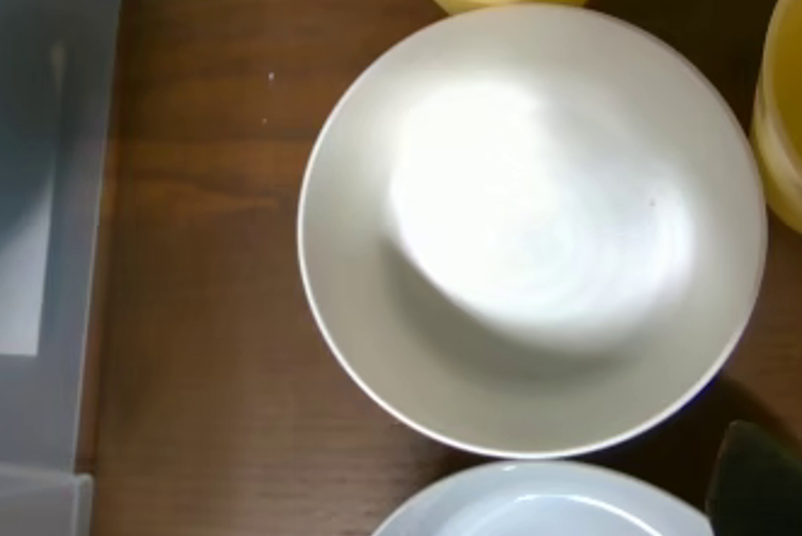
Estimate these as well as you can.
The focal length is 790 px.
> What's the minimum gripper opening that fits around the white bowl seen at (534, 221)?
~11.8 cm.
